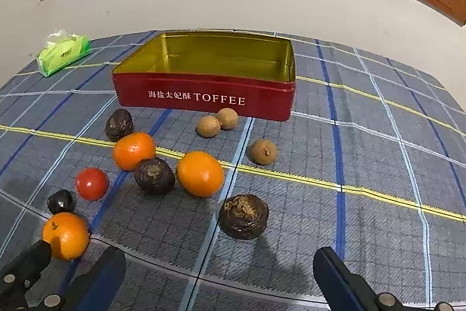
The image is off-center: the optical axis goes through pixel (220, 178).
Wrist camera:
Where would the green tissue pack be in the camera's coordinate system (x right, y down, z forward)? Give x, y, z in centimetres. (-36.6, -31.9, 42.1)
